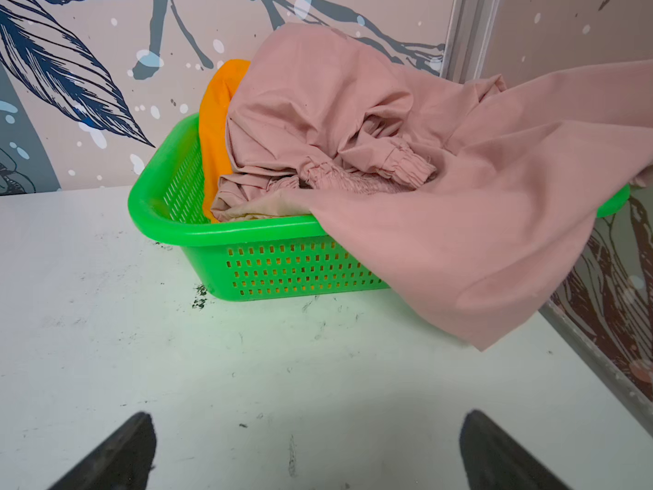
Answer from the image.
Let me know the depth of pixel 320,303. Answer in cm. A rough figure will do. 27 cm
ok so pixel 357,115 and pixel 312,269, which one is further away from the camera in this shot pixel 357,115
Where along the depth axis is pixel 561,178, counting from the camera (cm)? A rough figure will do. 18 cm
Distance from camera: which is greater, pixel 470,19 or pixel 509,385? pixel 470,19
